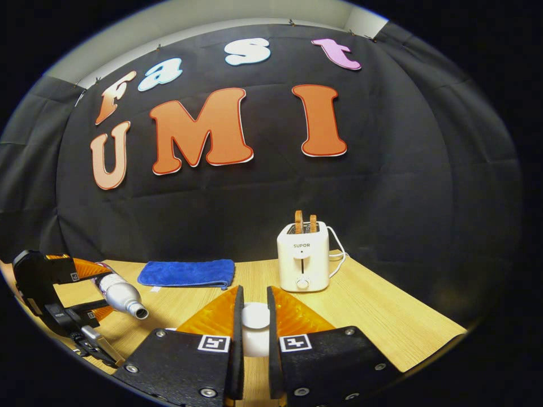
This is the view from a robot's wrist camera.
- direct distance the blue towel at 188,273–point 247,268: 0.21 m
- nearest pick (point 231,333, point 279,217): point 231,333
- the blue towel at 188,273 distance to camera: 0.50 m
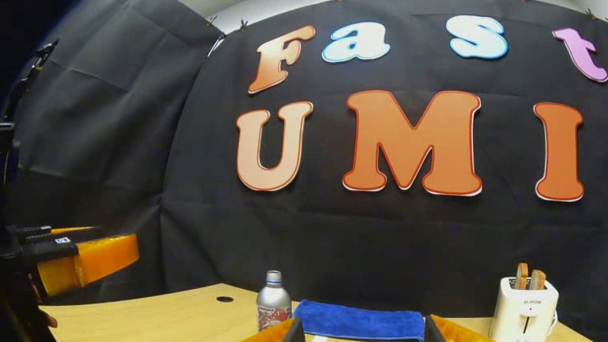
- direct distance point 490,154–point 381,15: 0.72 m
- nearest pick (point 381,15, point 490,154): point 490,154
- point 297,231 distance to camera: 0.74 m
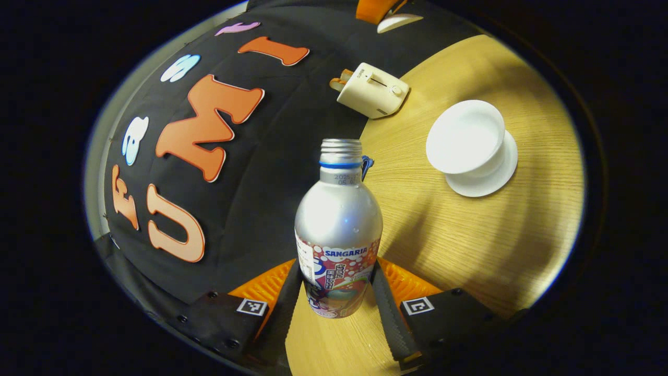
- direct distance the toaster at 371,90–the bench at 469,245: 0.44 m
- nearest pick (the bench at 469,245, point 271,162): the bench at 469,245
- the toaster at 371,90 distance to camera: 0.36 m
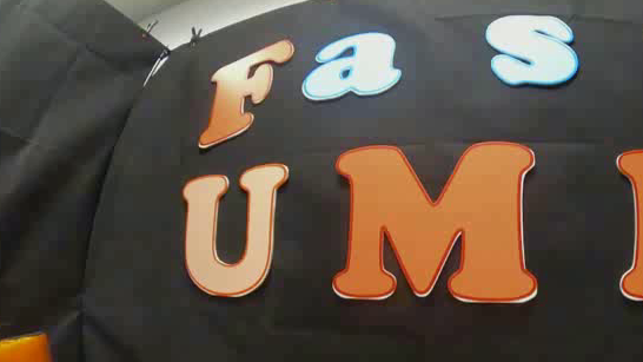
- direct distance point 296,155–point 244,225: 0.20 m
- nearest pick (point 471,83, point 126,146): point 471,83
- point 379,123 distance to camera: 0.77 m
